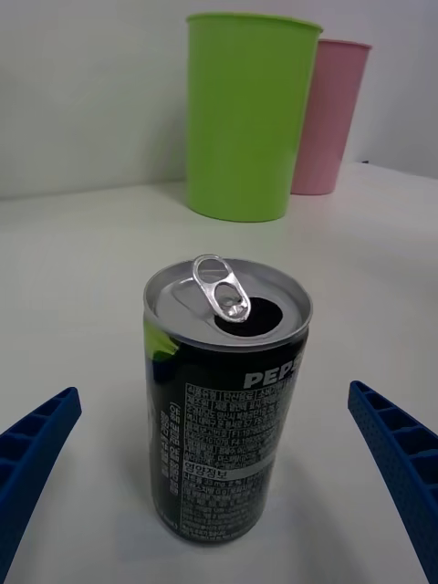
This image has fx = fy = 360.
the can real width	4.7 centimetres
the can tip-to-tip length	11.3 centimetres
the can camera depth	10.1 centimetres
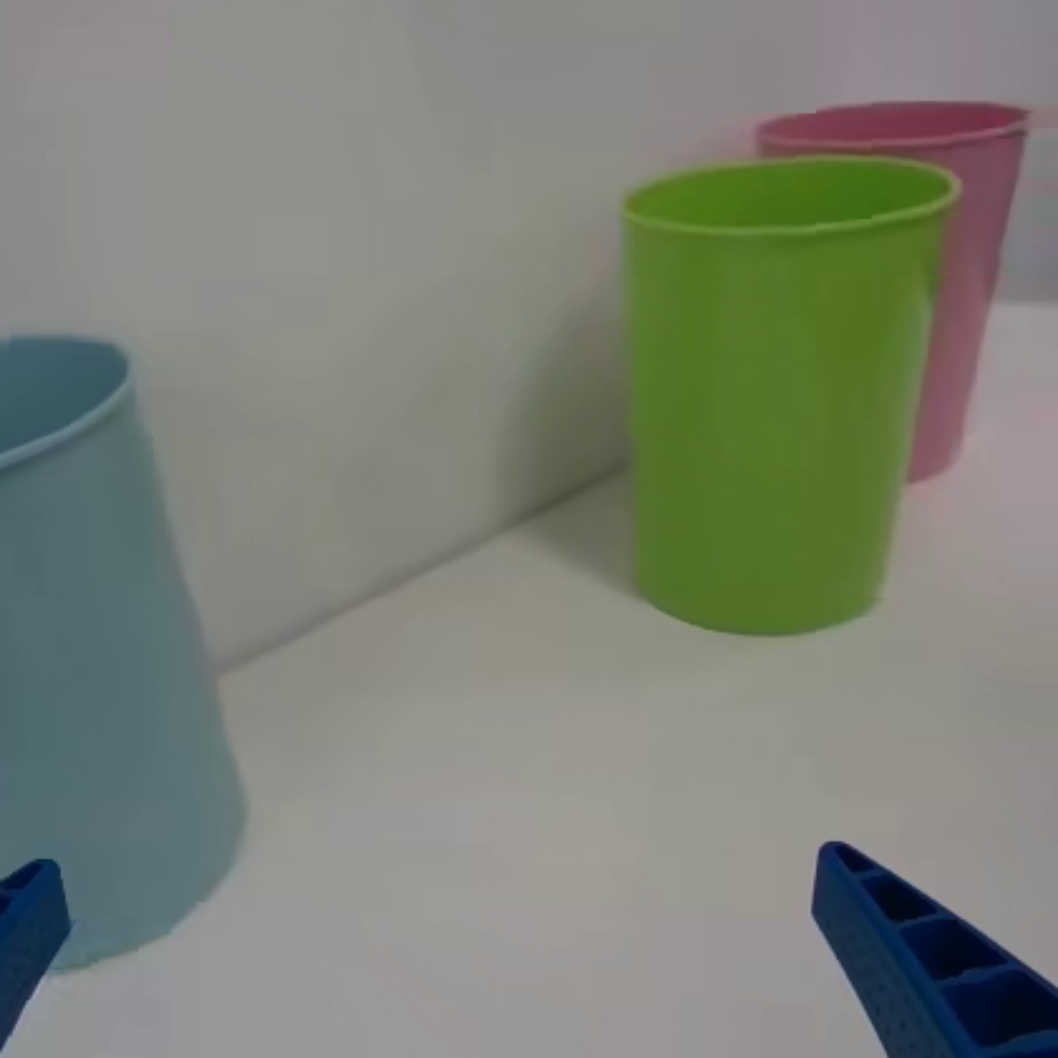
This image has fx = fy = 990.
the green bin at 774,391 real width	14.8 centimetres
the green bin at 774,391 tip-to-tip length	27.1 centimetres
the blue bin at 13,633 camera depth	33.3 centimetres
